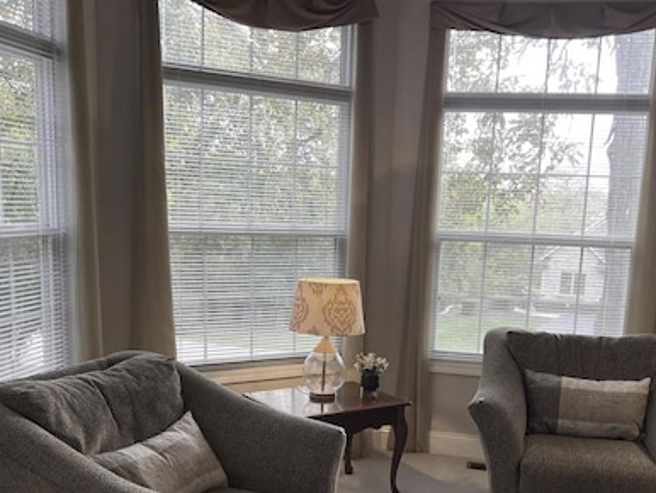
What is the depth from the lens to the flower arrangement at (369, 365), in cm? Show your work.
Edges: (354, 363), (389, 366)
Real span parallel to the image plane: about 17.2 cm
Span in the image = sqrt((389 - 354)^2 + (366 - 363)^2) = 35 px
Focal length: about 770 px
Depth = focal length * real span / span in the image = 770 * 17.2 / 35 = 378.4 cm
